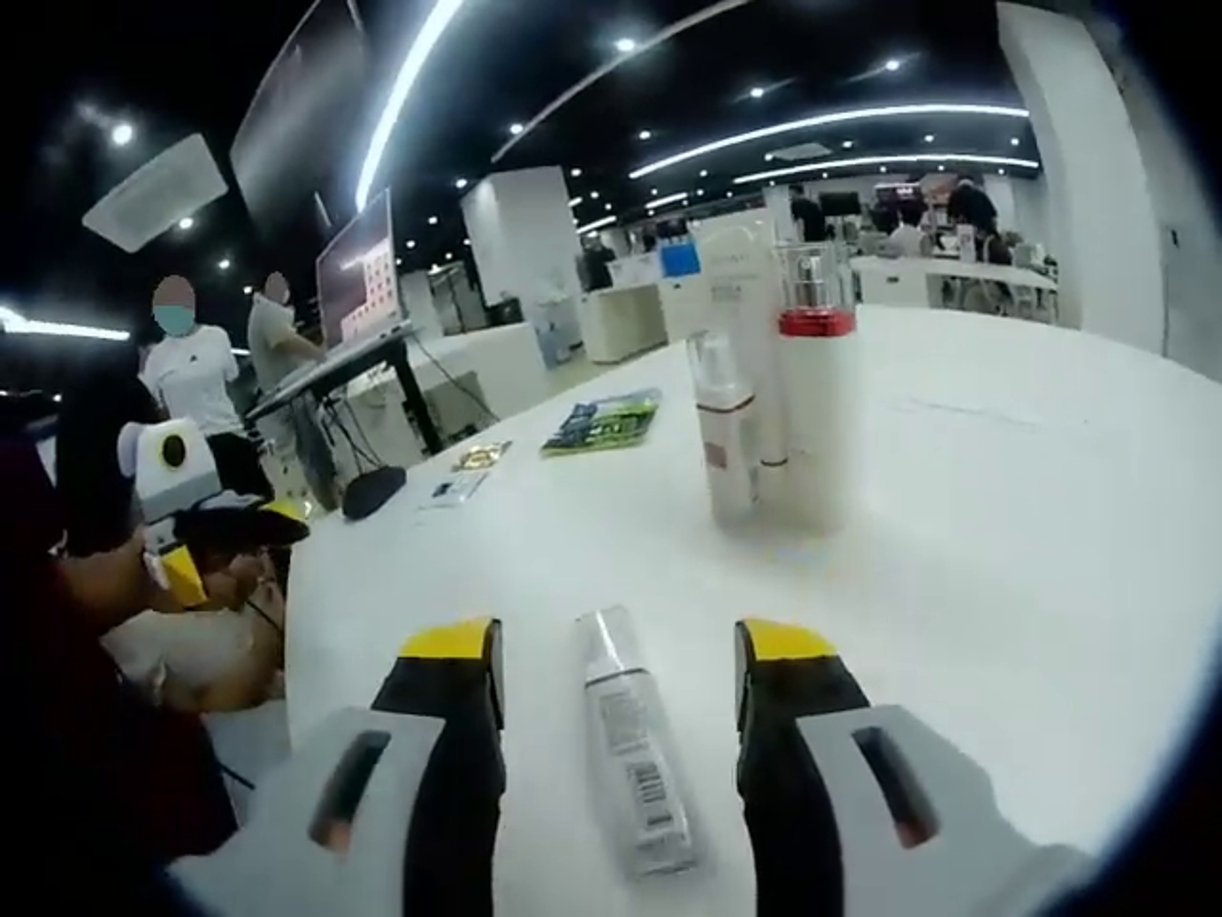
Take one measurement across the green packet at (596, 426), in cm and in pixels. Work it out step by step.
Actual span ≈ 12.7 cm
Opposite edges: (549, 438), (655, 413)
Apparent span = √((655 - 549)² + (438 - 413)²) = 109 px
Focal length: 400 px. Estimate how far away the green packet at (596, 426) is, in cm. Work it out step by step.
Distance from the camera = focal length · actual span / apparent span = 400 · 12.7 / 109 = 46.6 cm
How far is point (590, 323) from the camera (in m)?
3.67
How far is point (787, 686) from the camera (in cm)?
7.2
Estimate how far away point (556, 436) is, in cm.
47.1
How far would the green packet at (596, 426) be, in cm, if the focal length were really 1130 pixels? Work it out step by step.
Distance from the camera = focal length · actual span / apparent span = 1130 · 12.7 / 109 = 131.7 cm
